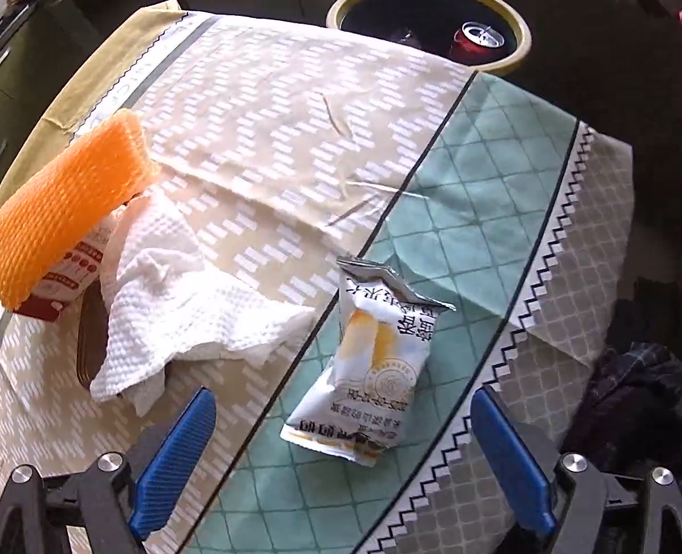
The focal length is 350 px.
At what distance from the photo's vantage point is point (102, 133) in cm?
14.1

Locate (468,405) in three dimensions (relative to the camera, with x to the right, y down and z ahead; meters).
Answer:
(0.064, 0.063, 0.158)

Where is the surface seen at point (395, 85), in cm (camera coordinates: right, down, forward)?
(3.8, -13.5, 21.7)

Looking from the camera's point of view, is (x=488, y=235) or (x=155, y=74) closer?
(x=488, y=235)

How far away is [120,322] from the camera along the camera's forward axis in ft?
0.466

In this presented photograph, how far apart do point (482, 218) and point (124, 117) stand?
0.203 meters

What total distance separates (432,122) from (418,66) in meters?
0.058

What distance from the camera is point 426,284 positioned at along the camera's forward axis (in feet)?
0.572

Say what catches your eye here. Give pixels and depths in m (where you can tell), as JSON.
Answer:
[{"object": "crumpled white paper towel", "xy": [175, 301], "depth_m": 0.161}, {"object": "bin", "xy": [509, 23], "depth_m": 0.298}, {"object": "orange foam net", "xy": [67, 205]}, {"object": "patterned cloth", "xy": [288, 115], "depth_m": 0.222}]

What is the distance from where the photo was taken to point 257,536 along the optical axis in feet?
0.495

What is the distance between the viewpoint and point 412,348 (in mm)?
141

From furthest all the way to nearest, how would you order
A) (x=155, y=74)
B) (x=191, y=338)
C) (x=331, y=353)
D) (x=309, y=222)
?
1. (x=155, y=74)
2. (x=309, y=222)
3. (x=331, y=353)
4. (x=191, y=338)

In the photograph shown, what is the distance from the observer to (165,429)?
0.086 m

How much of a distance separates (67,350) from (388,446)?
0.239 metres

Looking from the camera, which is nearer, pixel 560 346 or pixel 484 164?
pixel 560 346

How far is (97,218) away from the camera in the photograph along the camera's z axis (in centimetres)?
14.5

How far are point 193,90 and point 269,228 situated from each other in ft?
0.538

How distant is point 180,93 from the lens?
251 mm
